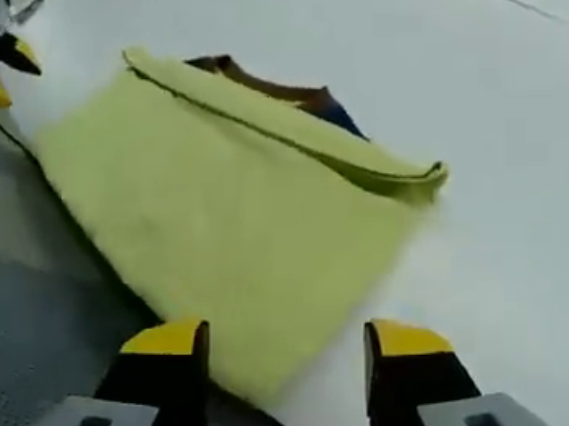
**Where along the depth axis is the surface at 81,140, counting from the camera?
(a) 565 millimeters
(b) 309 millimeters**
b

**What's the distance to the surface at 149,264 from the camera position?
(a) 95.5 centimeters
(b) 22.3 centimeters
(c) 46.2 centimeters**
b

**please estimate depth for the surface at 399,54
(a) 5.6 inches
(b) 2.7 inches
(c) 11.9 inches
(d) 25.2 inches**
c

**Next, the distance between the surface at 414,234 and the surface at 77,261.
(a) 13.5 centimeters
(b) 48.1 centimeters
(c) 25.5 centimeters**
c

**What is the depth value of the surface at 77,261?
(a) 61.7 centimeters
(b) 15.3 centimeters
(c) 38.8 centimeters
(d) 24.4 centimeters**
d

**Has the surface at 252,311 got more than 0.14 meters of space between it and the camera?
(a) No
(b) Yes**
b

